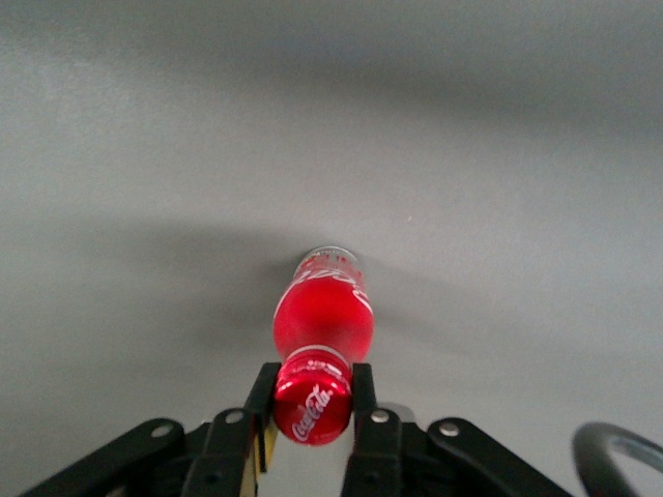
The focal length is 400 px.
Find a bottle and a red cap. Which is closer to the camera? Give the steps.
Bottle: at (323, 316), depth ≈ 17.5 cm
Red cap: at (314, 393), depth ≈ 12.3 cm
Depths: 12.3 < 17.5
Answer: red cap
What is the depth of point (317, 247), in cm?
29.4
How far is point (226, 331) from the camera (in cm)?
30.9
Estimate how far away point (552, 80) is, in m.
0.275
